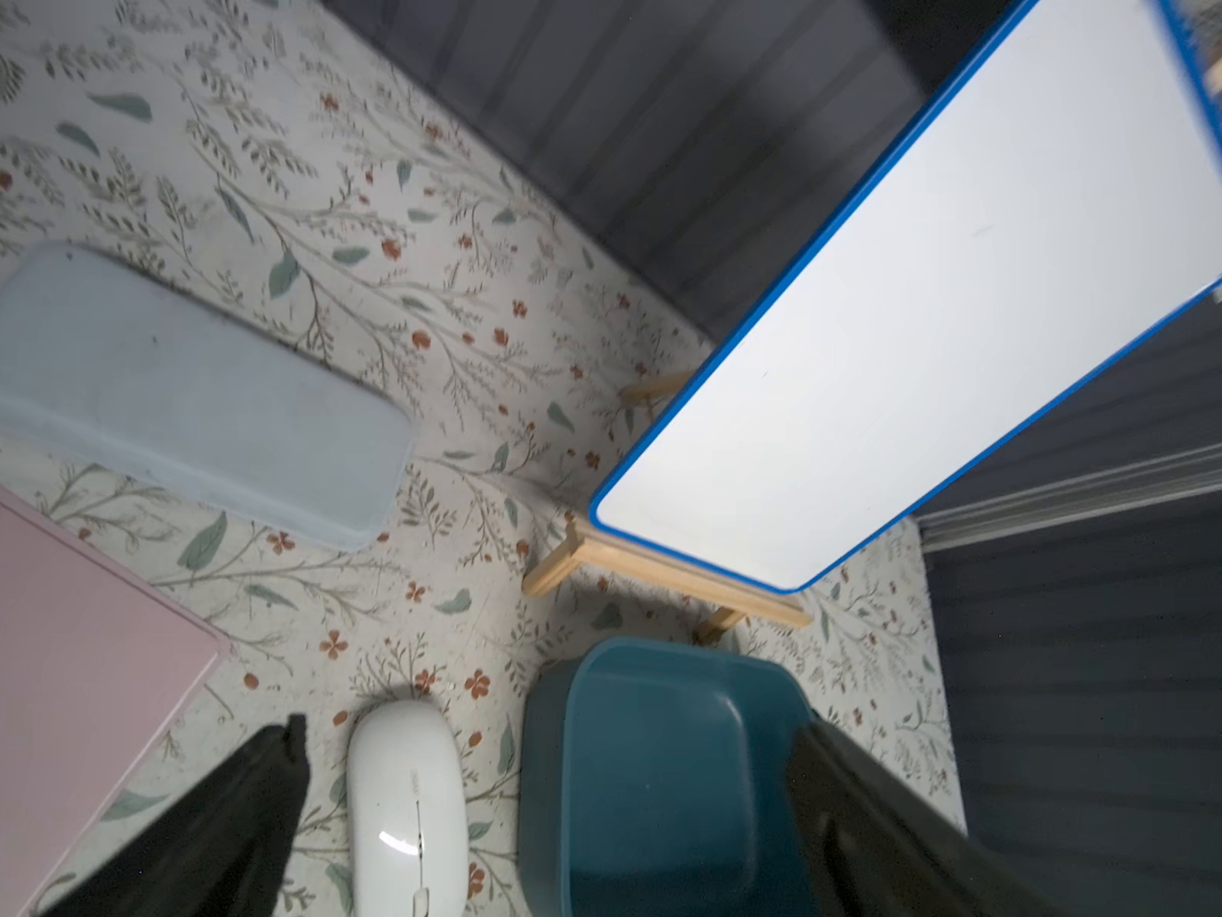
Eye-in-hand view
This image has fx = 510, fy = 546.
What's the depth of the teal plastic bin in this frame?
37.5 centimeters.
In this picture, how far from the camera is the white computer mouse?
25.8 centimeters.
